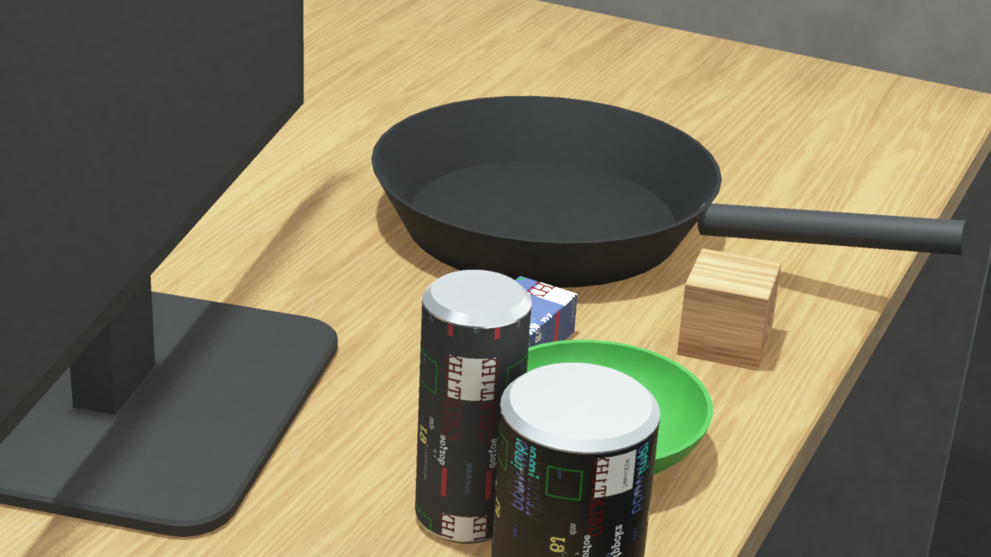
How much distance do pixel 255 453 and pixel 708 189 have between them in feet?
1.332

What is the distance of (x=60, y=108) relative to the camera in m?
0.801

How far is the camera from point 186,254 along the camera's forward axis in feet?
3.730

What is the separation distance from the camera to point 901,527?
1.678 m

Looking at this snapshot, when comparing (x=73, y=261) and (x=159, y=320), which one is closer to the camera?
(x=73, y=261)

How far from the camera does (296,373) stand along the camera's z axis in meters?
0.995

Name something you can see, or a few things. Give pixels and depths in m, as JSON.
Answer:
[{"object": "can", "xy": [465, 397], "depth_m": 0.832}, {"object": "pan", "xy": [589, 193], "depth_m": 1.240}]

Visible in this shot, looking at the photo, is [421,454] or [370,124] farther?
[370,124]

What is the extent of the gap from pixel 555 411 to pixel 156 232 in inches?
10.78

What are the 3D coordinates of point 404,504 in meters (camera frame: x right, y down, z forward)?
(-0.048, 0.119, 0.905)

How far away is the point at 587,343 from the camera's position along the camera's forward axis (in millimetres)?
999

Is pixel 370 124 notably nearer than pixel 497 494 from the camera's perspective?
No

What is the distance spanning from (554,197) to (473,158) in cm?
7.7

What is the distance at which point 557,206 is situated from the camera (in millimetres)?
1219

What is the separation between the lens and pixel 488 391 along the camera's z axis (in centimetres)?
83.2

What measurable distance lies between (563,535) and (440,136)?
52.3 centimetres

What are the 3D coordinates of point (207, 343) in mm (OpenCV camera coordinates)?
(-170, 38, 1020)

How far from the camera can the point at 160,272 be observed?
1.114m
